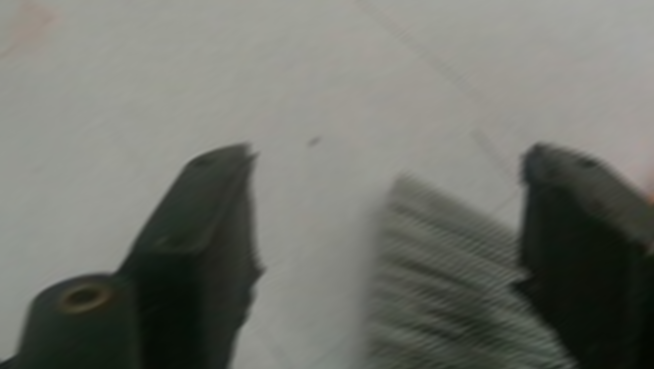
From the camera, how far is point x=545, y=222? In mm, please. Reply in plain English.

The depth is 91 mm.

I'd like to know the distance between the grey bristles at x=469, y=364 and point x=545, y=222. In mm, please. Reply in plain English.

roughly 65 mm

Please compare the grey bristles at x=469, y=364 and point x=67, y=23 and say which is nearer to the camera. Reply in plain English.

Going with the grey bristles at x=469, y=364.

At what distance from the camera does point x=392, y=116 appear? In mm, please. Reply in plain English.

180 mm or so.

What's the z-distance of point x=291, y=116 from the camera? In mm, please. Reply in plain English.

Roughly 182 mm from the viewpoint.

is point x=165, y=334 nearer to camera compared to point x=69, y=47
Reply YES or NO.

YES

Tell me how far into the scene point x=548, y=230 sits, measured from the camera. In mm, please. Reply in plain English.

It's about 90 mm away.

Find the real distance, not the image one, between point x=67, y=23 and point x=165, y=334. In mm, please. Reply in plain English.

That's roughly 169 mm.

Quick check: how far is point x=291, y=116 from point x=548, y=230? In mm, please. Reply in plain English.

About 106 mm apart.

